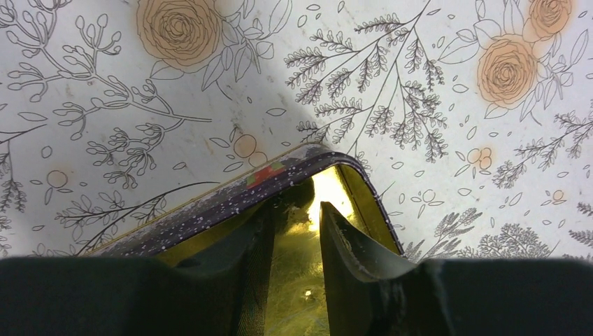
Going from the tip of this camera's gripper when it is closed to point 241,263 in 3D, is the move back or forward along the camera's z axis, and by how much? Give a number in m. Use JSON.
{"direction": "back", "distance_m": 0.073}

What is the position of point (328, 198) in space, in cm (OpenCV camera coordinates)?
(1.6, 1.5, 16.7)

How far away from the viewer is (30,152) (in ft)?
0.473

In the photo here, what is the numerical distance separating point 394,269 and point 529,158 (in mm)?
175

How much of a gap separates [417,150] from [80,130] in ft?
0.585

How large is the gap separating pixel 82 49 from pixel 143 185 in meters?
0.069

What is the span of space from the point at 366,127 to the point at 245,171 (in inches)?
2.78

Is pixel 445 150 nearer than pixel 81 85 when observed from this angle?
No

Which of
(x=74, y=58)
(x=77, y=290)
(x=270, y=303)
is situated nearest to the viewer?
(x=77, y=290)

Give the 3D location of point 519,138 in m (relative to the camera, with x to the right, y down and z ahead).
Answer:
(0.137, -0.020, 0.185)

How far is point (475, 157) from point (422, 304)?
0.176 meters

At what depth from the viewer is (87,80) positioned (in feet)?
0.466

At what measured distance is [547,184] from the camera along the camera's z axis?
196 mm

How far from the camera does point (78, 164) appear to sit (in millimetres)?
149

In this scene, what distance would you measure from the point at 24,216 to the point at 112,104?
7.2 cm

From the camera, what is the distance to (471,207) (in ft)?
0.623

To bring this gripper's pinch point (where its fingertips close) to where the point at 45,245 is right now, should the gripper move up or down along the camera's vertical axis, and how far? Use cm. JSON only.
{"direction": "down", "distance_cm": 2.0}

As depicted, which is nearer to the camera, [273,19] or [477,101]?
[273,19]

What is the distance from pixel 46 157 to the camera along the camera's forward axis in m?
0.146

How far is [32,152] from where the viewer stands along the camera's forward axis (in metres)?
0.144

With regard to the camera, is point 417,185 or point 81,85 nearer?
point 81,85

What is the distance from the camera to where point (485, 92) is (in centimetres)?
17.6

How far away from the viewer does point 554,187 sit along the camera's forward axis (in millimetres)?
197

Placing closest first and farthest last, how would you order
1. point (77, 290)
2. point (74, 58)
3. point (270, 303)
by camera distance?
point (77, 290), point (74, 58), point (270, 303)

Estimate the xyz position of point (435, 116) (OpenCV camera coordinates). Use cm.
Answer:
(7.8, -3.2, 17.4)

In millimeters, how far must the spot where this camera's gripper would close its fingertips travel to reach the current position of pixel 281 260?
40

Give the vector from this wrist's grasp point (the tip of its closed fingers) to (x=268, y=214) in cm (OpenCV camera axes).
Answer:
(-1.2, 0.0, -2.2)
